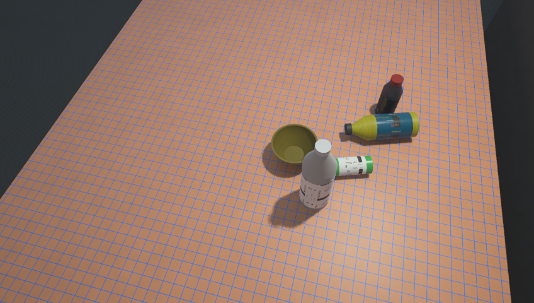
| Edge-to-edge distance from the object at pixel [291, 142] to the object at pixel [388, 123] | 8.5 cm |
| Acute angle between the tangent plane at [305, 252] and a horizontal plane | 0° |
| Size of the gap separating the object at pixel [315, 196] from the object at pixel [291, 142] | 3.3 cm |
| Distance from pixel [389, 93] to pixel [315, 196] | 33.6 cm |
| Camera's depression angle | 58° |
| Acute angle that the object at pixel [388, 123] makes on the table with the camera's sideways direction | 4° |
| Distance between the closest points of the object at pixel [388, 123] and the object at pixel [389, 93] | 1.3 cm |
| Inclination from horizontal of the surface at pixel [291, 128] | 70° |
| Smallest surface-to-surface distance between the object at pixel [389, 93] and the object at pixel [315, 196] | 26.8 cm |
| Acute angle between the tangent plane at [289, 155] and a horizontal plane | 0° |
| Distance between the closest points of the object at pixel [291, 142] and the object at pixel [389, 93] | 20.4 cm |
